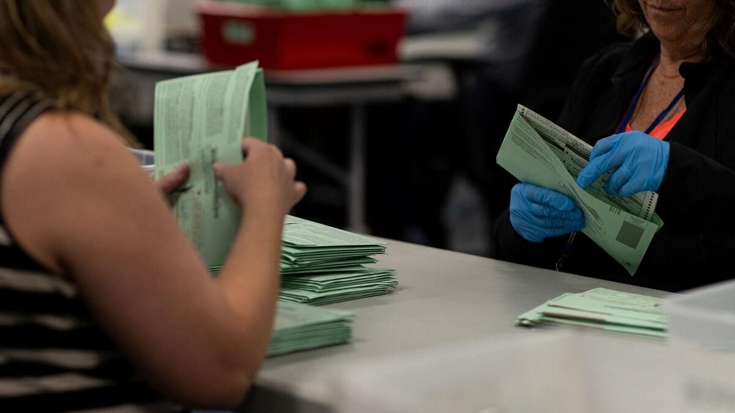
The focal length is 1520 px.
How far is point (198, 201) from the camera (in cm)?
223.5
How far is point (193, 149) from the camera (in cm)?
224.5
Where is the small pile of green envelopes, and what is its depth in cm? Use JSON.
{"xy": [602, 311], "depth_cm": 234.5}
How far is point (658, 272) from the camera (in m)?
2.88
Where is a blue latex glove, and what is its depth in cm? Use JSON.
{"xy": [628, 163], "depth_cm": 268.2}
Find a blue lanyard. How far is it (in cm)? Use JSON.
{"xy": [639, 97], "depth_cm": 311.6}
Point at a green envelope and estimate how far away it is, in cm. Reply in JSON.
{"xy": [205, 142], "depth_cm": 223.0}
